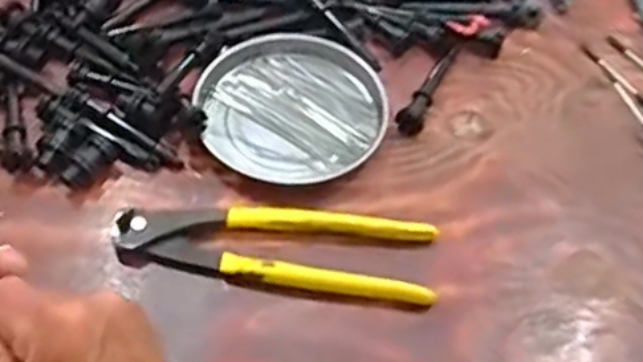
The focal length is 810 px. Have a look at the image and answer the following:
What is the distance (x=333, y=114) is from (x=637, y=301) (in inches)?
9.56

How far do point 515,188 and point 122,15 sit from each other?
1.055ft

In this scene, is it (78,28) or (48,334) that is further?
(78,28)

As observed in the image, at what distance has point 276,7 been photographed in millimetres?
634

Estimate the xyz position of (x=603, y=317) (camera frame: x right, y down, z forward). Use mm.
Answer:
(180, 87, 516)

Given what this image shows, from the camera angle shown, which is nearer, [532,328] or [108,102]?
[532,328]

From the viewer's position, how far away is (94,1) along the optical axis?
62.8cm

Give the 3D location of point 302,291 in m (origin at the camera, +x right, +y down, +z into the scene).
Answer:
(-0.012, 0.069, 0.510)

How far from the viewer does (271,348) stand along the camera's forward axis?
493 millimetres

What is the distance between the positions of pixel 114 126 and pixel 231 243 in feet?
0.394

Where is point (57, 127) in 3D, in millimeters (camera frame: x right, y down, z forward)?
(-180, -36, 555)

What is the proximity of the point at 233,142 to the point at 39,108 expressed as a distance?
0.456 feet

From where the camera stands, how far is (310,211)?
53.5cm

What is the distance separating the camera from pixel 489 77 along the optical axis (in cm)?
62.5

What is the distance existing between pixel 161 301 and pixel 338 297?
11.1 centimetres

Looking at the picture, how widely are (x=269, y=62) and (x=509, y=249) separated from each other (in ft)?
0.731

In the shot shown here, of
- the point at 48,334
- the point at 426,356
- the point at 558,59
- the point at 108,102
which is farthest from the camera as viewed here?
the point at 558,59

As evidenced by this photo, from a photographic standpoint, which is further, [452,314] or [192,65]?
[192,65]

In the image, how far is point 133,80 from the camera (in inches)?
23.01

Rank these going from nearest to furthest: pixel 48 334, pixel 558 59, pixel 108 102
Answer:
pixel 48 334
pixel 108 102
pixel 558 59

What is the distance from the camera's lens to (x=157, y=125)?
0.564 metres

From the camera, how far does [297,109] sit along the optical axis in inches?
23.37

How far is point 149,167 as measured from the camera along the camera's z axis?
1.830 feet
